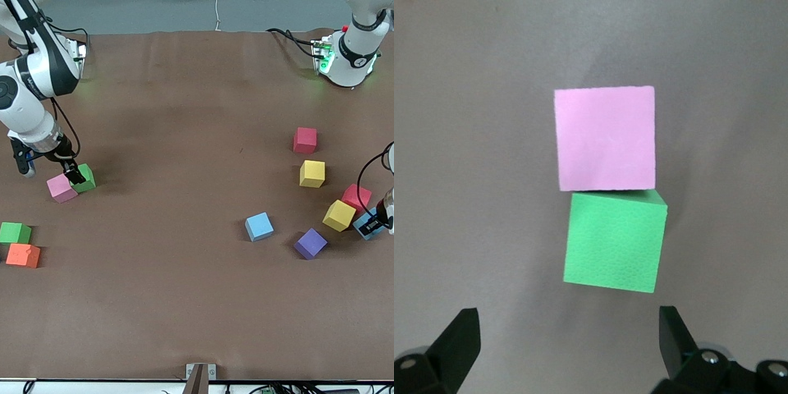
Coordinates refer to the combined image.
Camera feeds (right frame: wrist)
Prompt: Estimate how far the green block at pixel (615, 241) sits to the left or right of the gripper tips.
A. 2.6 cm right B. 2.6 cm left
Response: A

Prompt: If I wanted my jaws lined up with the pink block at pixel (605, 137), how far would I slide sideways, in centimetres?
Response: 2.0 cm right.

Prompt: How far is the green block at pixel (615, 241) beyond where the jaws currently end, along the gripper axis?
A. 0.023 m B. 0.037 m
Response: B

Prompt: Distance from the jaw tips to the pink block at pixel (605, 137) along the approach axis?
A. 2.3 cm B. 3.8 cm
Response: B

